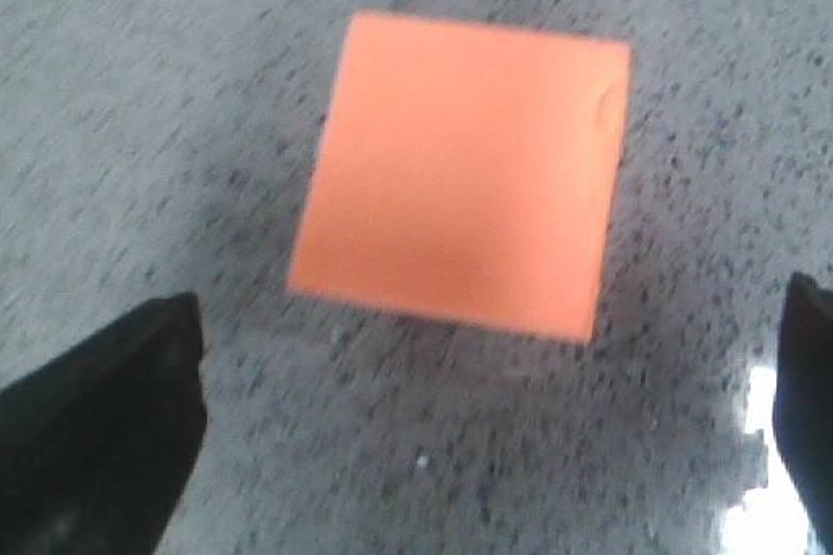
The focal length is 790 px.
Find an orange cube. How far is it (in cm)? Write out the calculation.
Pixel: (460, 196)
Endpoints: (437, 318), (487, 24)
Span in the image = √((487 - 437)² + (318 - 24)²) = 298 px
True span ≈ 6.1 cm
Depth = focal length · true span / span in the image = 790 · 6.1 / 298 = 16.2 cm
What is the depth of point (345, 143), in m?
0.166
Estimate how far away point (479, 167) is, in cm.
16.1
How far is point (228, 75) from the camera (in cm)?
23.9
